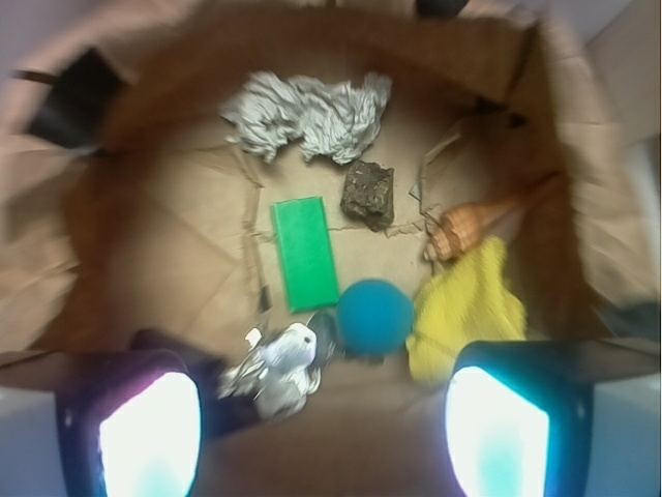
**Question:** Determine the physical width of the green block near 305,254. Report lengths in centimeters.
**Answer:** 3.1 cm.

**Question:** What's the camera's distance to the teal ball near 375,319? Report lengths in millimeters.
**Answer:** 178 mm.

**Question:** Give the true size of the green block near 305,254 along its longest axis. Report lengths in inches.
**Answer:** 2.5 in.

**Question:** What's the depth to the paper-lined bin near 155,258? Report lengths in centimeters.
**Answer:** 20.4 cm.

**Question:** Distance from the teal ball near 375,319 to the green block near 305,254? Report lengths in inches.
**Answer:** 2.1 in.

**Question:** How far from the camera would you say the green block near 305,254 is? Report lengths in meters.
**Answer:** 0.194 m.

